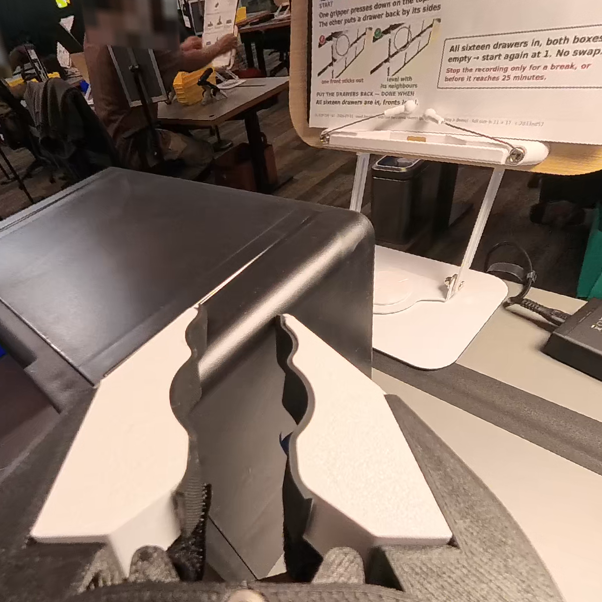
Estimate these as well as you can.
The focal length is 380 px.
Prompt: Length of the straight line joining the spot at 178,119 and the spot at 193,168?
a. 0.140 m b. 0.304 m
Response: b

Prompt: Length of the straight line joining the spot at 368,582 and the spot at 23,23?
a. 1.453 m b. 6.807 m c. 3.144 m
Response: b

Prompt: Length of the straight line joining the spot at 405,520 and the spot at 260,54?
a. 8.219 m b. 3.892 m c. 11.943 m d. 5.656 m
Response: d

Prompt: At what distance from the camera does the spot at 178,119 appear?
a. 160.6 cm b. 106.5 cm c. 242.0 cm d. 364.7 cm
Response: c

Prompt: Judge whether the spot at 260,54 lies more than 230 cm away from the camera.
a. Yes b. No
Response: a

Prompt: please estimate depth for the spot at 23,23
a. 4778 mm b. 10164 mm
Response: a

